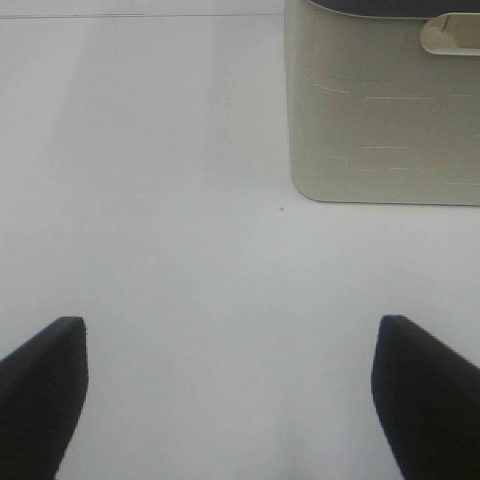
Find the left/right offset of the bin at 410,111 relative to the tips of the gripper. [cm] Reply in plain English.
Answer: Measured left/right from the fingertips, the bin at 410,111 sits 13.9 cm right.
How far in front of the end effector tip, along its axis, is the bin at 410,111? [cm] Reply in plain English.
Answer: The bin at 410,111 lies ahead of the gripper tips, along the gripper axis, by 27.3 cm.
